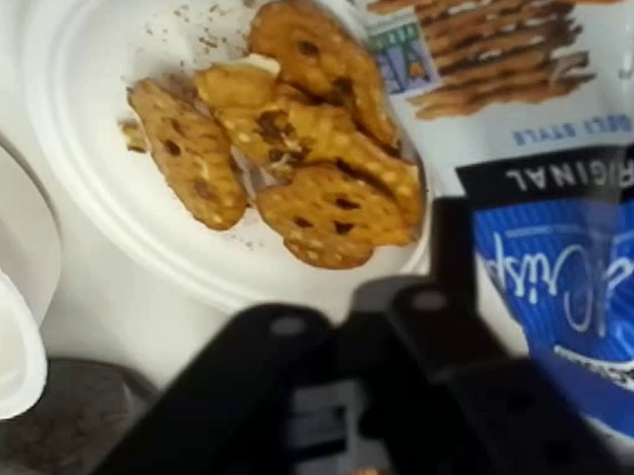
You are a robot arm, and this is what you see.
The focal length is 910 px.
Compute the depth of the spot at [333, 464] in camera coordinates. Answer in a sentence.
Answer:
The depth of the spot at [333, 464] is 12.1 centimeters.
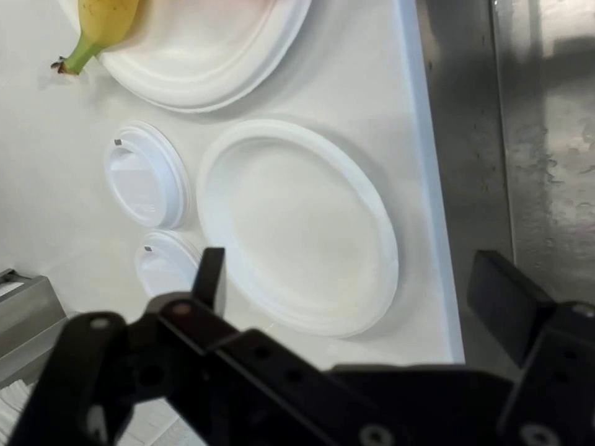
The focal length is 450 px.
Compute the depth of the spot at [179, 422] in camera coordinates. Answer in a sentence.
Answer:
The depth of the spot at [179, 422] is 38.7 centimeters.
